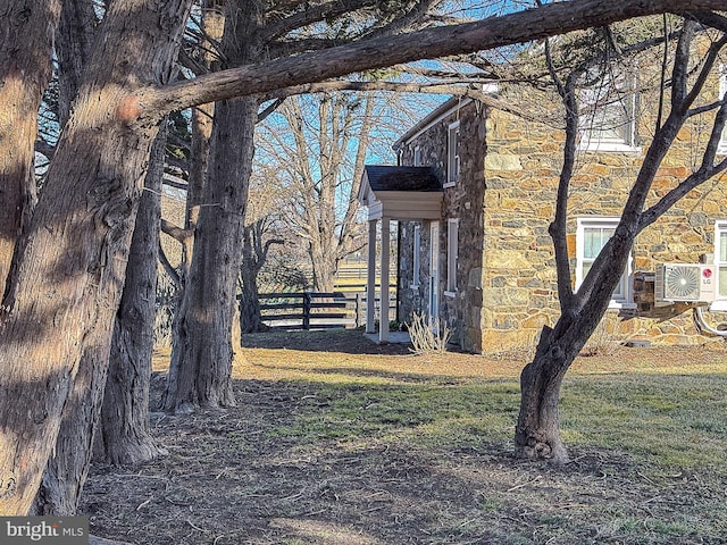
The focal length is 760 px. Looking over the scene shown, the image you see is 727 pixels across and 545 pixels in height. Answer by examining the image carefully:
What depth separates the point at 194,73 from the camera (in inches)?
343

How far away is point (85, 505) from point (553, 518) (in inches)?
106

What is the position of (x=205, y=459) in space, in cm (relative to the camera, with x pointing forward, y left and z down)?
(568, 118, 139)

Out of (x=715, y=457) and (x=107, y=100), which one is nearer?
(x=107, y=100)

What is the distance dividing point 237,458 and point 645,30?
204 inches

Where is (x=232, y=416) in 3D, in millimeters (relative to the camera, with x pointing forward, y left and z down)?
(7211, 1243, 1361)

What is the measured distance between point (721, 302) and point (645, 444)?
8.09 m

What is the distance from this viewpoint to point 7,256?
2.92 metres

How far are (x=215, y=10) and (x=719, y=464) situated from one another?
6.90 metres

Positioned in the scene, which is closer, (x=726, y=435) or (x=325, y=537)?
(x=325, y=537)

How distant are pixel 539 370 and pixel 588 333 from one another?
431mm

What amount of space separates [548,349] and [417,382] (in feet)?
14.9

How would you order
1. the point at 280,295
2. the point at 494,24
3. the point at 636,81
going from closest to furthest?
the point at 494,24 < the point at 636,81 < the point at 280,295

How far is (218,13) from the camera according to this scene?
29.7 ft

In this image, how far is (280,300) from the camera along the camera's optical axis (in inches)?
894

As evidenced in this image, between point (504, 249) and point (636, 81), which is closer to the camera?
point (636, 81)

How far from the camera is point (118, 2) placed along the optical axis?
303 cm

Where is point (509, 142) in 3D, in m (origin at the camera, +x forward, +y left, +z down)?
(12.26, -2.35, -2.09)

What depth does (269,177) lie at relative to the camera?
21.0 metres

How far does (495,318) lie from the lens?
40.2ft

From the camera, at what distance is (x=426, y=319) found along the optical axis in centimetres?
1628

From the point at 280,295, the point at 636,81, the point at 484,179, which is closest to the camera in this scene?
the point at 636,81

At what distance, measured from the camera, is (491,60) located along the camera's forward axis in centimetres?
813
